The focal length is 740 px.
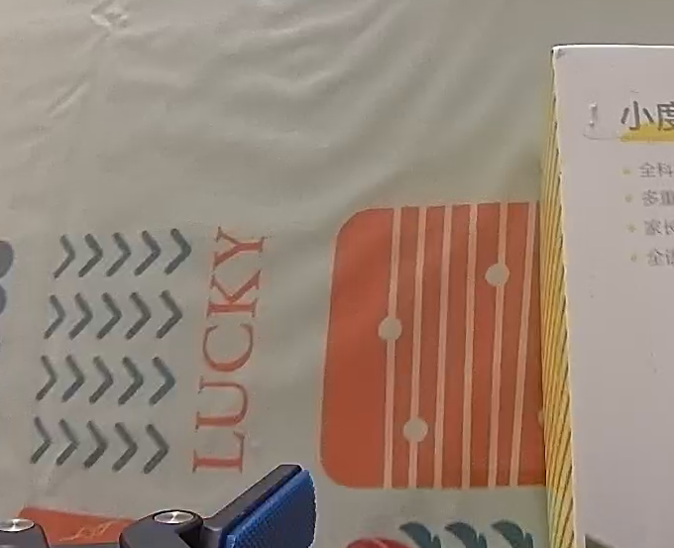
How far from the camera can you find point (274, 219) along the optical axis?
28.7cm

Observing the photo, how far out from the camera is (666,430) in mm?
163

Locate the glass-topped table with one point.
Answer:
(207,58)

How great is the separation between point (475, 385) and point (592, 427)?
3.26 inches

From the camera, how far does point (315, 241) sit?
0.918 feet

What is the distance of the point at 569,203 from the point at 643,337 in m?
0.041

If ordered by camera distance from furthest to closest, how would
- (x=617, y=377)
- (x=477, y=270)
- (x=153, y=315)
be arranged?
1. (x=153, y=315)
2. (x=477, y=270)
3. (x=617, y=377)

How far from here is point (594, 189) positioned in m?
0.186

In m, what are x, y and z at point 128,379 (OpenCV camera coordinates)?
(-0.084, 0.040, 0.282)

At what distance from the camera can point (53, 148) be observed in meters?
0.326

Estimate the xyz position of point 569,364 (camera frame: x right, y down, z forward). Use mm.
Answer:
(57, 22, 175)

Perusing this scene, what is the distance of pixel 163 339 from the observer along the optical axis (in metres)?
0.283

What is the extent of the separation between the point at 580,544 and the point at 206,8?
0.280 m

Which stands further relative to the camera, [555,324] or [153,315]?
[153,315]

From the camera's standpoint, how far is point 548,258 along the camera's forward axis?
0.220 meters

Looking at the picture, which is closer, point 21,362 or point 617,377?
point 617,377

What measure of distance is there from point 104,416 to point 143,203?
0.288 feet

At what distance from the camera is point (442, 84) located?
288 mm
